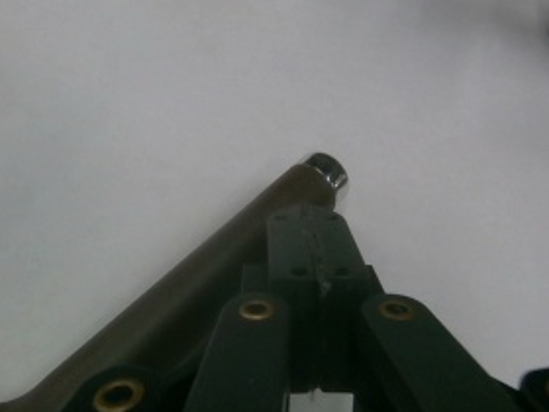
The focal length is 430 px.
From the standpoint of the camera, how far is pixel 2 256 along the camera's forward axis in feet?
0.36

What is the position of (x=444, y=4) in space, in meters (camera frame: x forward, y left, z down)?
(0.276, -0.108, -0.128)

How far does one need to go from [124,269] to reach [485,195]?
141 mm

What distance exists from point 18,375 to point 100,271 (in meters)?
0.03

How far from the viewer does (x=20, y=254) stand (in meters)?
0.11

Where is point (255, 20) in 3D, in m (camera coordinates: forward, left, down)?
(0.211, 0.009, -0.091)

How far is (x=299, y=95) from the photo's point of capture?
0.604ft

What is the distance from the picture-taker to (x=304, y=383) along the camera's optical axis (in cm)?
7.4

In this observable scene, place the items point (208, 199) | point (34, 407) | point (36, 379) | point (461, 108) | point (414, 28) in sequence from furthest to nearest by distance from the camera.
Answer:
point (414, 28) > point (461, 108) > point (208, 199) > point (36, 379) > point (34, 407)

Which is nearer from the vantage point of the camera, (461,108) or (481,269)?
(481,269)

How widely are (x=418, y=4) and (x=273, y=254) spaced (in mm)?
246

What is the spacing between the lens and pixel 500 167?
0.19 metres

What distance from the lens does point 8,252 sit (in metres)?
0.11

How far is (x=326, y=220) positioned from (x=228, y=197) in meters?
0.06

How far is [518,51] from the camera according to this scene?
0.26 m

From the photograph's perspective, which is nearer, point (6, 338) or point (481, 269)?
point (6, 338)

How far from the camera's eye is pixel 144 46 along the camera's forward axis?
0.18 meters

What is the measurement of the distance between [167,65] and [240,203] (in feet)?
0.24

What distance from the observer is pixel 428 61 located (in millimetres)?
228

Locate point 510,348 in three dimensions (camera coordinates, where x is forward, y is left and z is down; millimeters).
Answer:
(131, -72, 44)

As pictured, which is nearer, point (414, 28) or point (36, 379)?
point (36, 379)

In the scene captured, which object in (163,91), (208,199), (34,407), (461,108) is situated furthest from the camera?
(461,108)

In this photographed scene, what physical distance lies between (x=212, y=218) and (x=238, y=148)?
0.03m
